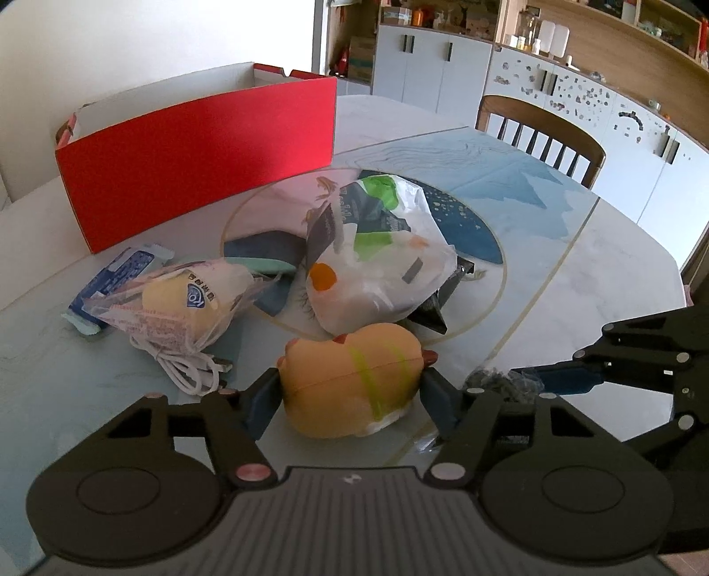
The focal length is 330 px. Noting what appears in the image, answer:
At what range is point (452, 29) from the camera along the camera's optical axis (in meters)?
1.76

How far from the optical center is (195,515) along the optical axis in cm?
4.4

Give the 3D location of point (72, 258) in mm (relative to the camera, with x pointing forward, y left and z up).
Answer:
(232, 266, 35)

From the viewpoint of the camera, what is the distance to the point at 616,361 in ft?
0.40

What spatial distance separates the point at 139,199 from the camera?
241 millimetres

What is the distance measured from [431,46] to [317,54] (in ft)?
4.14

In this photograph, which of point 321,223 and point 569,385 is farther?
point 321,223

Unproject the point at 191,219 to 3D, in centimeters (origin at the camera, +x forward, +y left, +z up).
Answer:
(27.9, 14.9, 7.0)

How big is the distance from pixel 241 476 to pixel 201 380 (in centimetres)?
11.8

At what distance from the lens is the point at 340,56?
2471 mm

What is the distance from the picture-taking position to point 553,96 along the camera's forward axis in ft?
4.69

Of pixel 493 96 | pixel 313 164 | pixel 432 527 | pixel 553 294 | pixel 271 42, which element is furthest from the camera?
pixel 271 42

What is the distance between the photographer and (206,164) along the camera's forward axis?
0.871 ft

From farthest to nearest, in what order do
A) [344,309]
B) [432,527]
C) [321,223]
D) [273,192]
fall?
[273,192]
[321,223]
[344,309]
[432,527]

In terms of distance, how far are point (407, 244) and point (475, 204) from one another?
215mm

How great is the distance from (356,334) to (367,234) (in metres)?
0.06

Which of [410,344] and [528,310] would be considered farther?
[528,310]

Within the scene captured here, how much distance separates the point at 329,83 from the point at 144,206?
21.7 cm

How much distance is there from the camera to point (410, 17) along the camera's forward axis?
187.1 cm

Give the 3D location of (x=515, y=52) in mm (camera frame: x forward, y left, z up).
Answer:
(1440, -1008, 1493)

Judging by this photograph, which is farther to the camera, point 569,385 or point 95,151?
point 95,151

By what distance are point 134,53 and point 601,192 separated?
2.37 metres

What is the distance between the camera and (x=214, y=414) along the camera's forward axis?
0.08m
